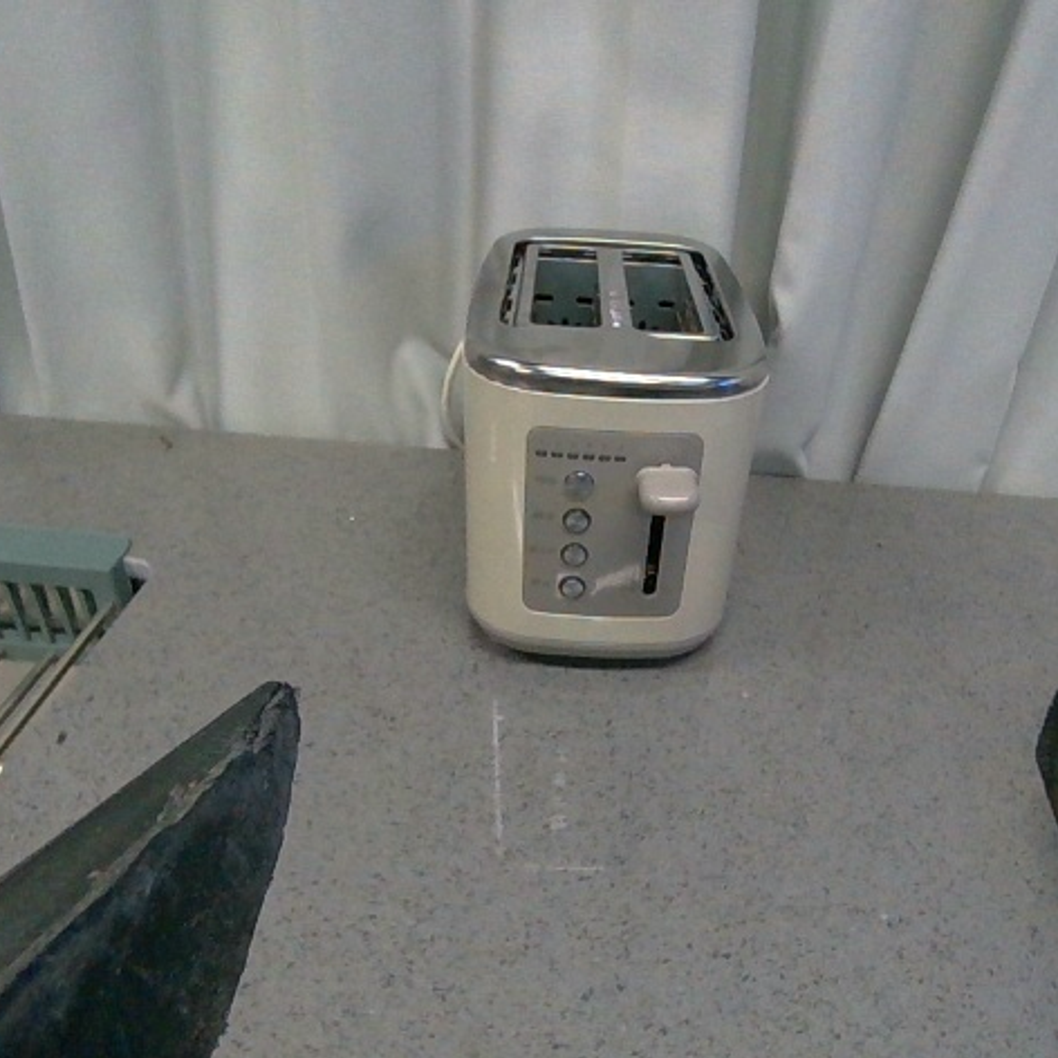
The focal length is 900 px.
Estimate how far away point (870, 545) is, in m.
0.647
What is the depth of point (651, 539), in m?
0.452
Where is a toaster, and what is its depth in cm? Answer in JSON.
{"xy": [615, 357], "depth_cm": 41.6}
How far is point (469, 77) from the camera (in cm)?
59.3
